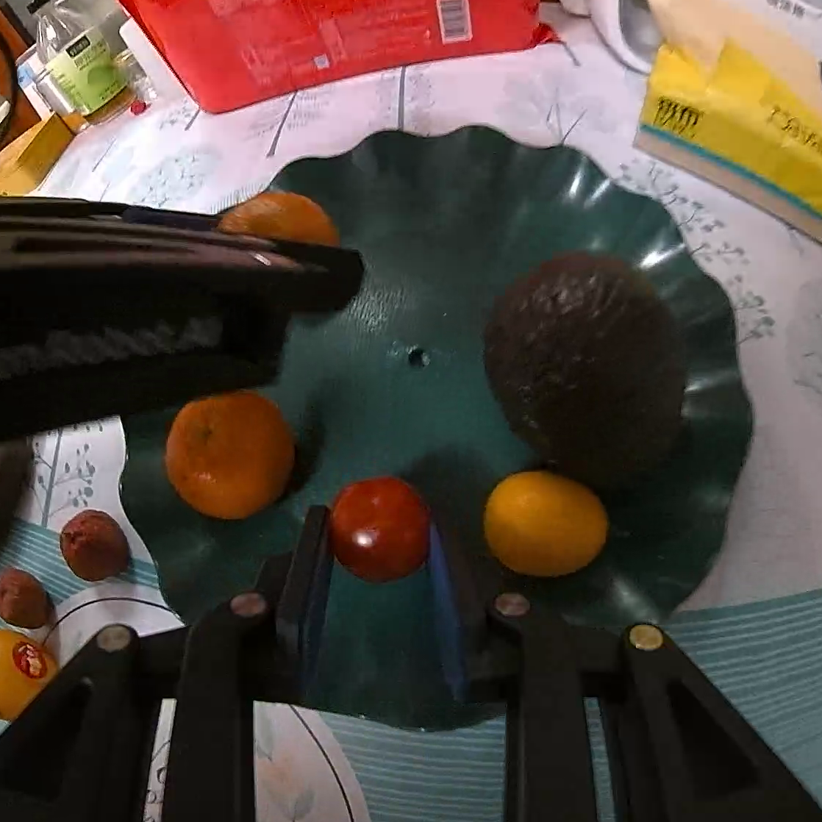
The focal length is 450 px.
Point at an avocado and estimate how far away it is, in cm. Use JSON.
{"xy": [586, 367], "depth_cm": 10.2}
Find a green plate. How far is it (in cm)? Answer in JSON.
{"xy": [715, 367], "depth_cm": 12.1}
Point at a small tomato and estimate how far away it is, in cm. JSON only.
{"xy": [380, 529], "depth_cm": 10.5}
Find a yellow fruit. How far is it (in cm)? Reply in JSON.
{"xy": [545, 523], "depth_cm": 11.1}
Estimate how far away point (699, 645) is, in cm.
10.9
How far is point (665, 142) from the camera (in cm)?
17.3
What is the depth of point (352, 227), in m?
0.20
